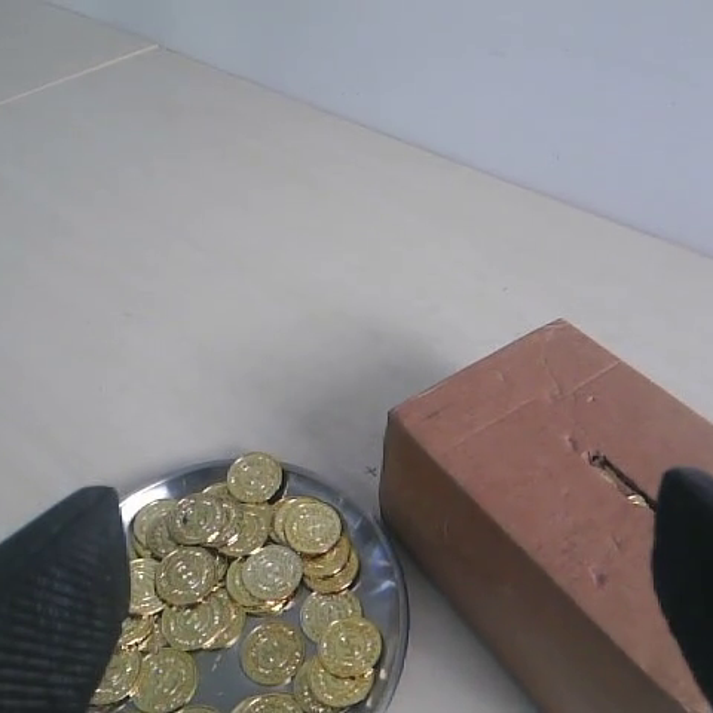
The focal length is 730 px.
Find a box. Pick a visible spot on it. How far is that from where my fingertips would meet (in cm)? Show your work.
Where the fingertips would meet: at (387, 533), depth: about 12.0 cm
Box: at (507, 498), depth: about 34.4 cm
Forward = object depth - fingertip depth = 34.4 - 12.0 = 22.4 cm
Right of the fingertips: about 5.9 cm
Down from the fingertips: about 4.6 cm
Distance = sqrt(forward^2 + right^2 + down^2) = sqrt(22.4^2 + 5.9^2 + 4.6^2) = 23.6 cm
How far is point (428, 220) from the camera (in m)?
0.701
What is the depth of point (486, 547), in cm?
35.5
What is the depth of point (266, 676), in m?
0.382
